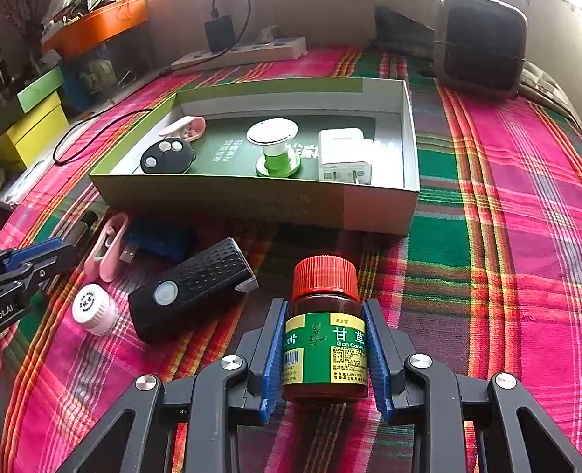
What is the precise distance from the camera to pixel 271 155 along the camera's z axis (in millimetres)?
187

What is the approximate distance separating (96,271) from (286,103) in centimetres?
21.7

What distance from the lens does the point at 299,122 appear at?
0.243 metres

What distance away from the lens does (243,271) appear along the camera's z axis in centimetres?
12.9

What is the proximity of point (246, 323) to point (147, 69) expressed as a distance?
703 mm

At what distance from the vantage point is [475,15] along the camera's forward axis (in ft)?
0.645

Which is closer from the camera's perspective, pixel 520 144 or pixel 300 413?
pixel 300 413

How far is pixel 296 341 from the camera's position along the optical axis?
0.309 ft

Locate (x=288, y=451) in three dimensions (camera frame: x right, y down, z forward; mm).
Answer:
(-4, 88, 93)

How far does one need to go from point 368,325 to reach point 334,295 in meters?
0.017

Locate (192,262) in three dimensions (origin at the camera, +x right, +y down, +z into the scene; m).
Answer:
(-0.049, 0.013, 0.135)

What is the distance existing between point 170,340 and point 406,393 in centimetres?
11.6

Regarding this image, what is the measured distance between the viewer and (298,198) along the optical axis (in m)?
0.151

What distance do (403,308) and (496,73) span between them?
31.1 cm

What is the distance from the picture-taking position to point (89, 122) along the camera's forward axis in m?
0.408

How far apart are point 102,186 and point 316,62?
0.344 m

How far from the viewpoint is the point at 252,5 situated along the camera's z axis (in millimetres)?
424

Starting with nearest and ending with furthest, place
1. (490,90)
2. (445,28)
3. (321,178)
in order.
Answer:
(321,178) → (445,28) → (490,90)

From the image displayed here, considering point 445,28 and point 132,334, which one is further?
point 445,28

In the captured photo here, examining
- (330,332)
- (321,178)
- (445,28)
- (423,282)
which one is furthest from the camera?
(445,28)

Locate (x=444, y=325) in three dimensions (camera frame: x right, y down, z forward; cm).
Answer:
(7.1, 4.2, 11.6)

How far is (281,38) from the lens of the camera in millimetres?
431
